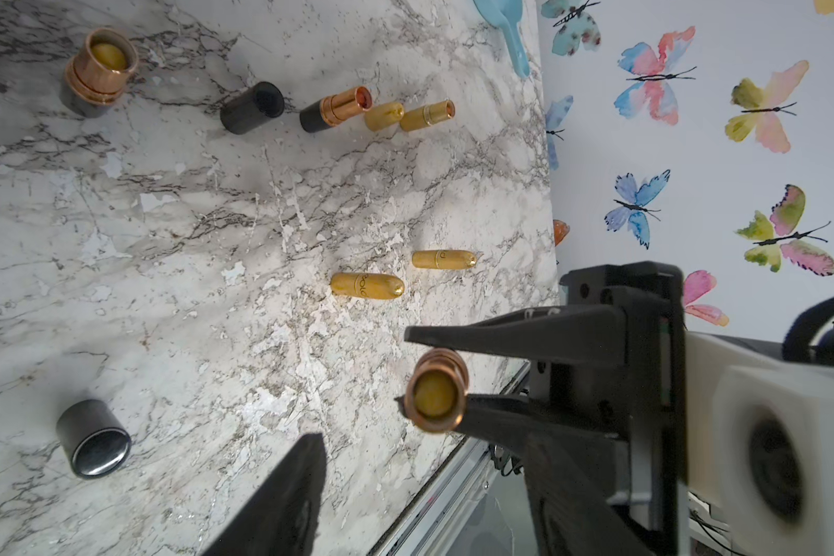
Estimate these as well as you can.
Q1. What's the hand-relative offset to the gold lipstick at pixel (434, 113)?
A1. 0.011 meters right, then 0.044 meters up, then 0.294 meters forward

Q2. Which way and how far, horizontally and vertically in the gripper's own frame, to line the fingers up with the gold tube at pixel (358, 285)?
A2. 0.051 meters left, then 0.059 meters down

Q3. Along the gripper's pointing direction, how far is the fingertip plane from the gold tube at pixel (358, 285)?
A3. 0.169 meters

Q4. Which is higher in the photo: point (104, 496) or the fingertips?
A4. the fingertips

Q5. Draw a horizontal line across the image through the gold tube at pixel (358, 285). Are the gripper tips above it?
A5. no

